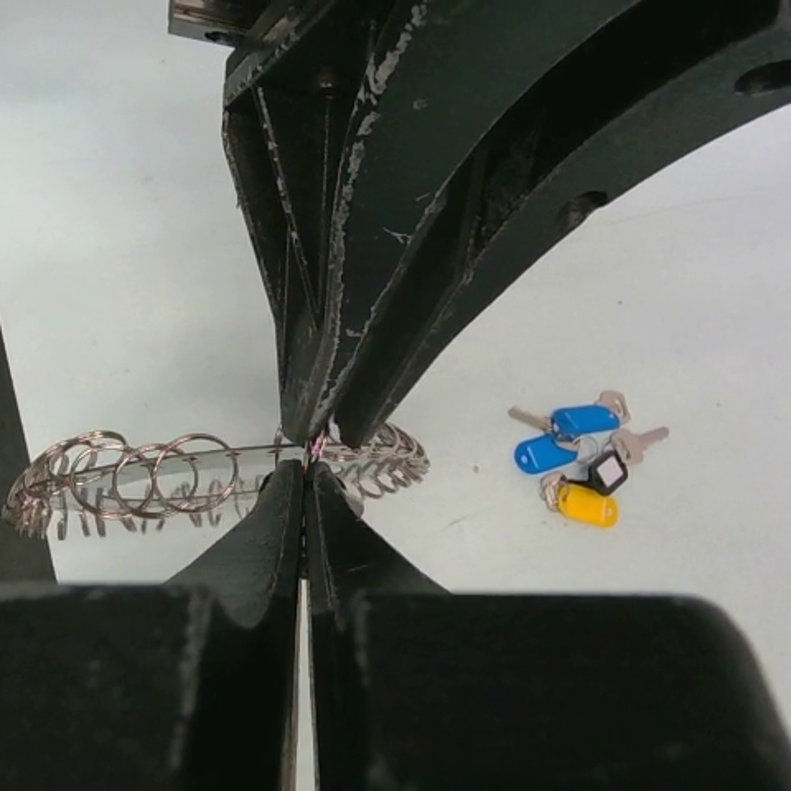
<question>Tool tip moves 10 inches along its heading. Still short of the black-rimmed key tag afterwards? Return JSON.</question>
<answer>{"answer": false}</answer>
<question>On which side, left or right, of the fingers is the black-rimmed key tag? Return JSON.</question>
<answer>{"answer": "right"}</answer>
